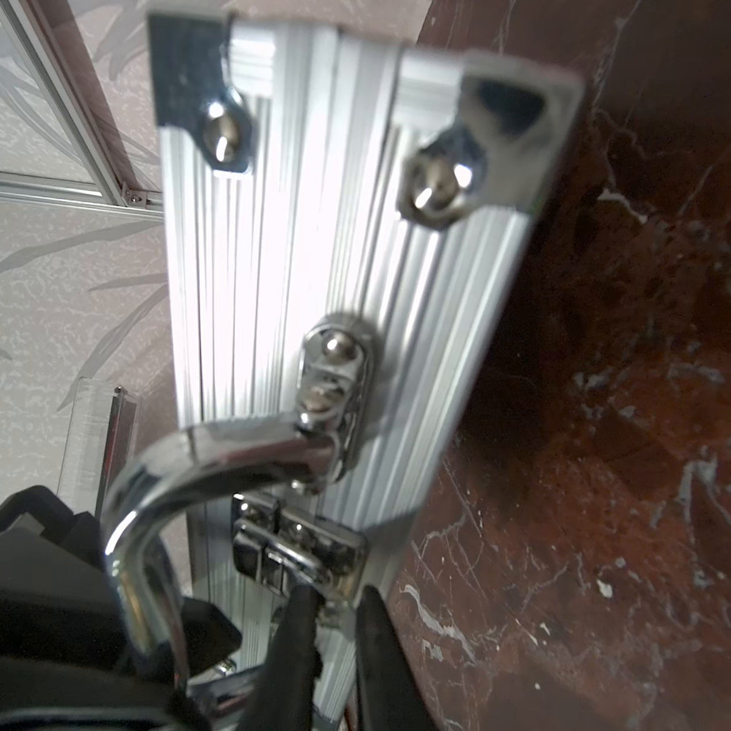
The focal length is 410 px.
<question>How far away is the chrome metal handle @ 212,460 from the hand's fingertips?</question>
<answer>It measures 5.1 centimeters.</answer>
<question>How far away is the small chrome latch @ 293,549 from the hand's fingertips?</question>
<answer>It measures 1.4 centimeters.</answer>
